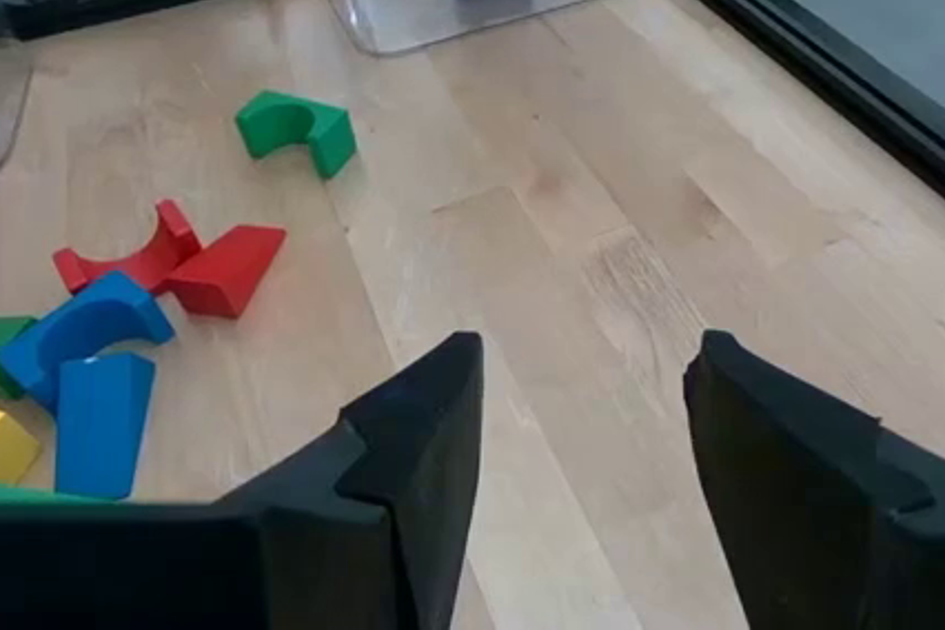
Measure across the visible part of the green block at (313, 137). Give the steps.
Physical span ≈ 7.0 cm
Edges: (236, 117), (356, 149)
Span in the image = √((356 − 236)² + (149 − 117)²) = 124 px
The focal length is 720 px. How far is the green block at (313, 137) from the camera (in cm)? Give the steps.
Depth = focal length × physical span ÷ span in the image = 720 × 7.0 ÷ 124 = 40.6 cm
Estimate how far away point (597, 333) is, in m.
0.332
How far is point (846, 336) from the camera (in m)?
0.325
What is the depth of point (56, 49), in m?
0.526
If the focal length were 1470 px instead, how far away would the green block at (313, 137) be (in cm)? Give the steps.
Depth = focal length × physical span ÷ span in the image = 1470 × 7.0 ÷ 124 = 83.0 cm
